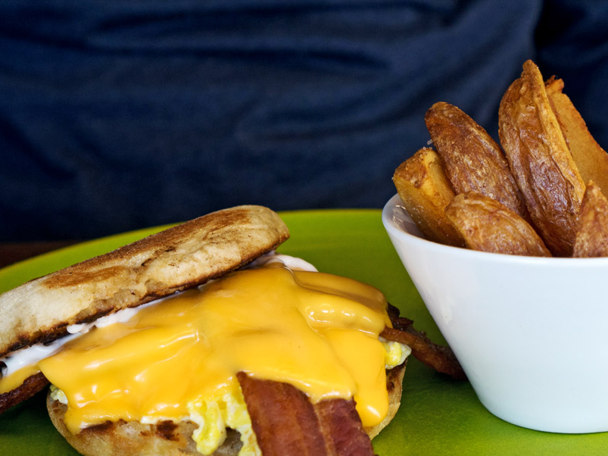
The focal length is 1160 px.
(1) From this vantage point, how far off is the melted cheddar cheese at pixel x=227, y=345? Use a full sentence.
Solution: The image puts the melted cheddar cheese at pixel x=227, y=345 at a depth of 32.6 centimeters.
(2) please estimate depth for the breakfast sandwich
Use a full sentence.
Solution: Looking through the camera, the breakfast sandwich is about 32.4 centimeters away.
(3) What's the camera depth reading for the white ceramic bowl? Use a full sentence.
Solution: In camera coordinates, the white ceramic bowl has a depth of 30.7 centimeters.
(4) What is the direct line distance between the scrambled egg at pixel x=238, y=420 and the breakfast sandwich at pixel x=213, y=370? Use a full sentence.
Solution: The scrambled egg at pixel x=238, y=420 and the breakfast sandwich at pixel x=213, y=370 are 1.6 centimeters apart.
